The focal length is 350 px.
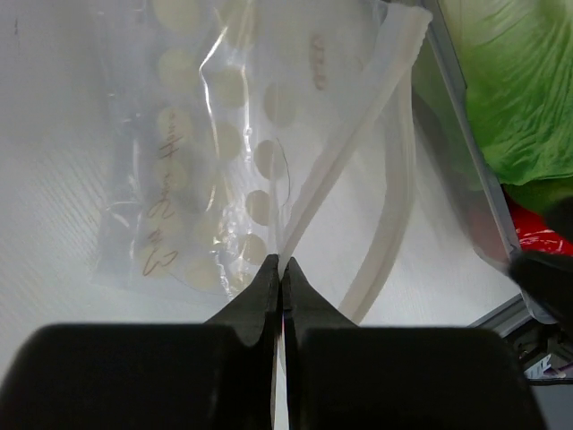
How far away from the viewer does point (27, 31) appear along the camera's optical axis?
182 mm

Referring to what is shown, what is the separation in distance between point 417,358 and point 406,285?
328 mm

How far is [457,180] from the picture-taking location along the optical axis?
304 mm

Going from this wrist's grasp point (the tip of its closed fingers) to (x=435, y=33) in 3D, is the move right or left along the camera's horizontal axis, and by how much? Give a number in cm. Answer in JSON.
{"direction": "right", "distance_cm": 7.4}

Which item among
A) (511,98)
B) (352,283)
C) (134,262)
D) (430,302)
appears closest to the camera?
(511,98)

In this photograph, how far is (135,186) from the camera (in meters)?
0.224

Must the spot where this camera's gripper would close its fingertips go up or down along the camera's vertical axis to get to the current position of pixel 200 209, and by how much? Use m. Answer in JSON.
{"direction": "up", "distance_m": 0.026}

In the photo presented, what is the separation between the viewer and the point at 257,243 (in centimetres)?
26.6

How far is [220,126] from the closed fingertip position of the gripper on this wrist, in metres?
0.123

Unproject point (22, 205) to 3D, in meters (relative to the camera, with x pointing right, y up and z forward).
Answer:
(-0.158, 0.008, 0.206)

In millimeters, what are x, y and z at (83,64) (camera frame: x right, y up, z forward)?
(-115, 87, 194)

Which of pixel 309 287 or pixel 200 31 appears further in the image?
pixel 200 31

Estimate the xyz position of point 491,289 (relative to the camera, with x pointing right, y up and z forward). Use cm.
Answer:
(22.8, -8.0, 38.9)

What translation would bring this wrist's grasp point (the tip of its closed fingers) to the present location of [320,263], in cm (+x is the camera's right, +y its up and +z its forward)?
(2.9, -1.9, 14.5)

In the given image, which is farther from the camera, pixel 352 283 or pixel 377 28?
pixel 352 283

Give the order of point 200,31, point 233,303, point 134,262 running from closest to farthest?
point 233,303
point 200,31
point 134,262

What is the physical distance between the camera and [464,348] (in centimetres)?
3.3

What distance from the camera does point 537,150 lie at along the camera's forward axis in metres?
0.191

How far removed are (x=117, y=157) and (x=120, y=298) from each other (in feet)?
0.327

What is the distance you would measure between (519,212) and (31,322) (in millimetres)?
368

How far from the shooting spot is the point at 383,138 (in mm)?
274

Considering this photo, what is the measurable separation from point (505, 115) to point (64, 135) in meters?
0.247

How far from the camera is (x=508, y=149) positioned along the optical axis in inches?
7.52

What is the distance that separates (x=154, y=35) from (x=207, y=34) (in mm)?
31

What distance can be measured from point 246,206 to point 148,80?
4.07 inches

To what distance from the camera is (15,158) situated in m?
0.197

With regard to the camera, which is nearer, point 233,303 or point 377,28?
point 233,303
